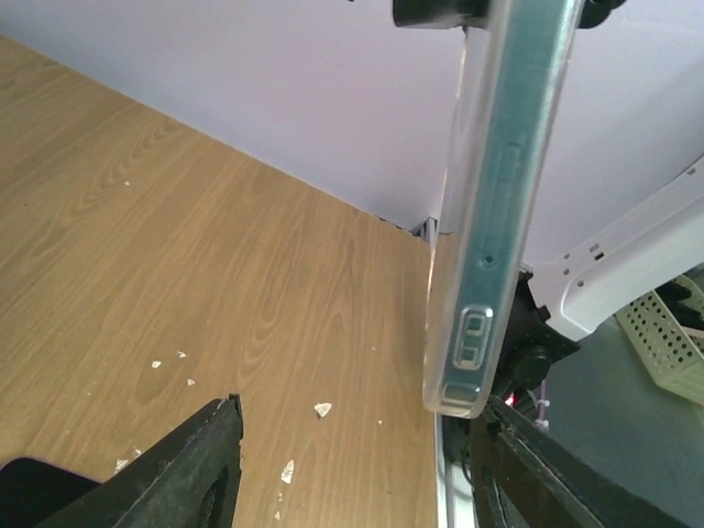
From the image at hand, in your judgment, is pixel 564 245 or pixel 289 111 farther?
pixel 564 245

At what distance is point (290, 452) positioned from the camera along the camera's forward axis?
0.355m

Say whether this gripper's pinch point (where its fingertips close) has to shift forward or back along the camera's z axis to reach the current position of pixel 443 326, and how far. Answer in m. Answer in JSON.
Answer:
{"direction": "back", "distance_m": 0.020}

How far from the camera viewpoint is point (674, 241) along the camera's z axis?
1.042 feet

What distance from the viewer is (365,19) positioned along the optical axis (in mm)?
535

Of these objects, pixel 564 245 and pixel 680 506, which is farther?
pixel 564 245

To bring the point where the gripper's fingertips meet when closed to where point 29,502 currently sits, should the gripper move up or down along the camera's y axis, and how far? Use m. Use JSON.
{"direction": "down", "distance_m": 0.104}

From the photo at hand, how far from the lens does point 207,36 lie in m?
0.568

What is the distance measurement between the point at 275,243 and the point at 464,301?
45.6 centimetres

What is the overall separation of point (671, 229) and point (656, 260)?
0.086 feet

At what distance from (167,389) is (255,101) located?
43.5 centimetres

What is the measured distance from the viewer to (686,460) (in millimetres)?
598

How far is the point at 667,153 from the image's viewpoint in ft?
1.966

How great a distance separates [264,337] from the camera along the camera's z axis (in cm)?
41.8

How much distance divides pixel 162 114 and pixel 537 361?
0.550 metres

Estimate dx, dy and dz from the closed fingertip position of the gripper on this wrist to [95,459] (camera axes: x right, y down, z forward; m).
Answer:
(-0.174, 0.095, 0.194)

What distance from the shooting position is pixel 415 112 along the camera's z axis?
23.75 inches

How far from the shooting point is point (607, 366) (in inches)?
26.20

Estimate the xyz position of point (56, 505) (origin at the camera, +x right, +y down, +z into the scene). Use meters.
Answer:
(-0.177, 0.143, 0.257)

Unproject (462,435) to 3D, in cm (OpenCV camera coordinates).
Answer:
(11.2, 16.7, 43.1)

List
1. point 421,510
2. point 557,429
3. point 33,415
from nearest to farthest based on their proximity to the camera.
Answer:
point 33,415 → point 421,510 → point 557,429

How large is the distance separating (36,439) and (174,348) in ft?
0.369

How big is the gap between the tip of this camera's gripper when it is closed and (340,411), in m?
0.322

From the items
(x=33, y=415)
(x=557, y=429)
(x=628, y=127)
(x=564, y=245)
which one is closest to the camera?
(x=33, y=415)

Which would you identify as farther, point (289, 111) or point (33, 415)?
point (289, 111)

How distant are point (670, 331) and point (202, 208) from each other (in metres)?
0.713

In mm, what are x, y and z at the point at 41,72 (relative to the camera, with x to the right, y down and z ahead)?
(-379, -241, 524)
